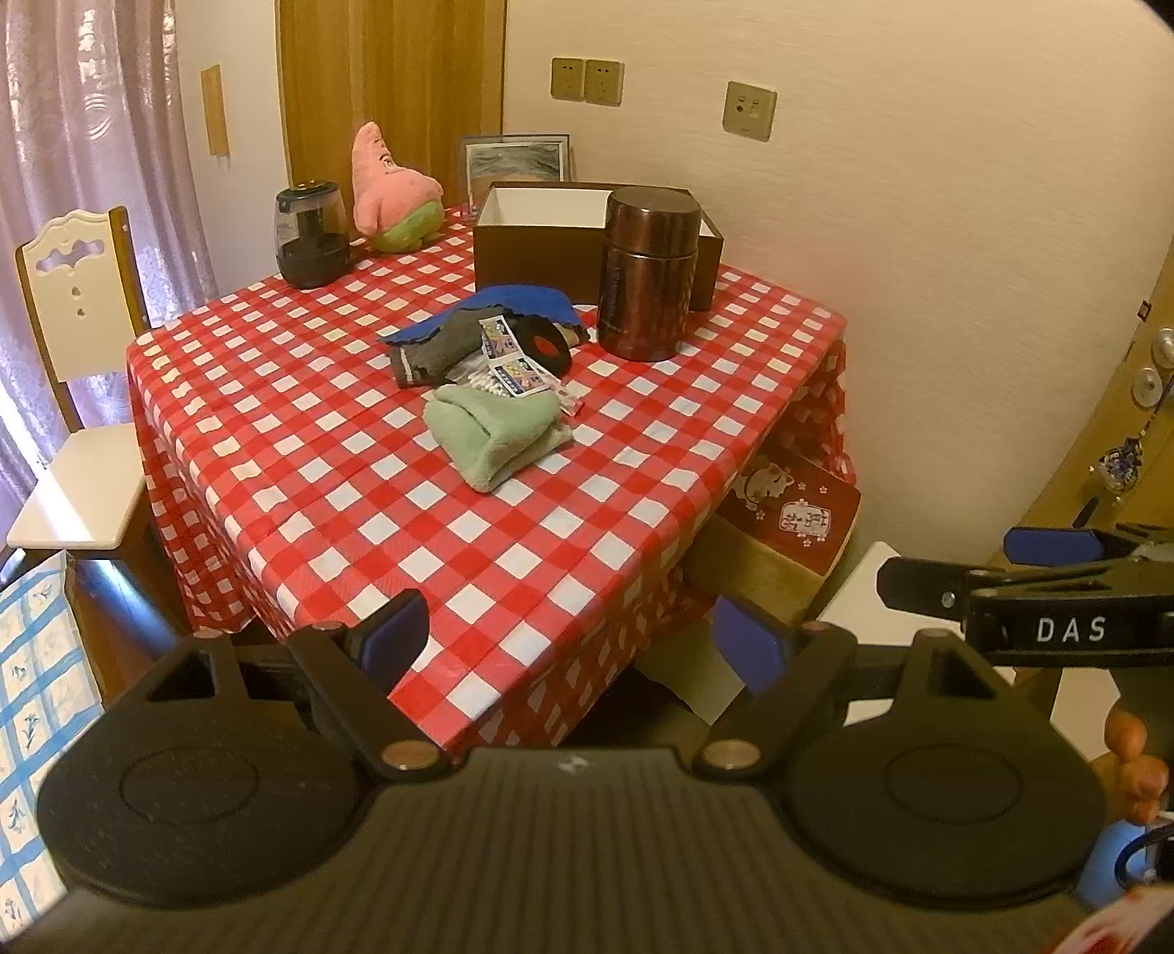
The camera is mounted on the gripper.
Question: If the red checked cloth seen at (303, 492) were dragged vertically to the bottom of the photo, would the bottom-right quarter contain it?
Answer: No

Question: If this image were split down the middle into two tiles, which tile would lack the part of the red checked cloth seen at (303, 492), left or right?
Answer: Right

